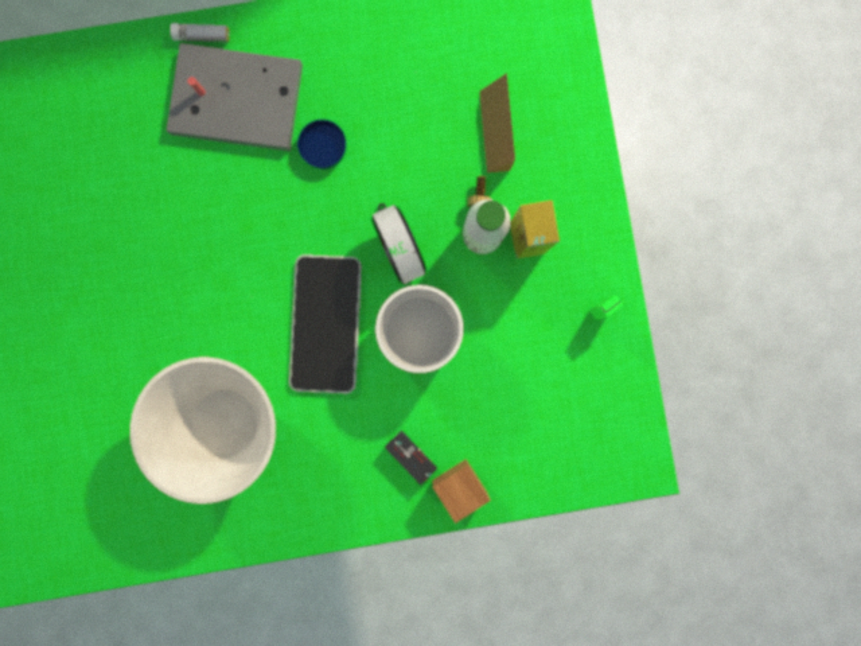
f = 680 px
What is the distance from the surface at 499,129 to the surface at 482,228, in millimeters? 154
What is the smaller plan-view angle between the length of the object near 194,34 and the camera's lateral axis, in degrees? 2
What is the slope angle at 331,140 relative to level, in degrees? 0
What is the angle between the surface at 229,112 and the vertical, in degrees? 90
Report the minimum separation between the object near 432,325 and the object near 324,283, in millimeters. 30
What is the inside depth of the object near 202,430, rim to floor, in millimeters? 76
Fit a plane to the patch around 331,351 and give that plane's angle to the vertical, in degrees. 90
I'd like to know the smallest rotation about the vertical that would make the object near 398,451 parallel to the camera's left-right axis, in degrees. 46
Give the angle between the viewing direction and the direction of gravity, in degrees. 2
